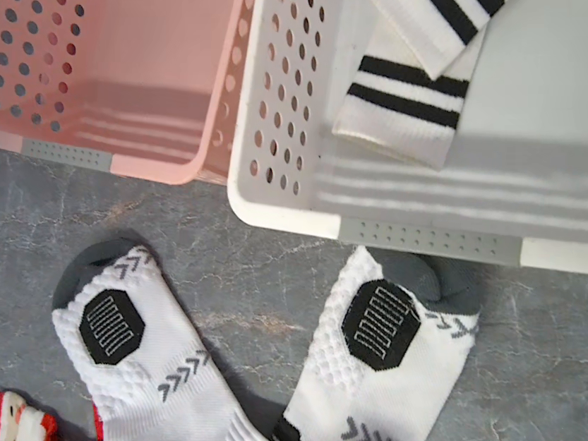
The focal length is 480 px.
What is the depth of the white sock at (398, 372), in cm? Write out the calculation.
Actual size ≈ 8.7 cm
Edges: (312, 340), (449, 391)
Size in the image = sqrt((449 - 312)^2 + (391 - 340)^2) = 146 px
Distance from the camera = focal length * actual size / size in the image = 480 * 8.7 / 146 = 28.6 cm
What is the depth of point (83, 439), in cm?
37.8
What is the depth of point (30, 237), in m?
0.415
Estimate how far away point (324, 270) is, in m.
0.312
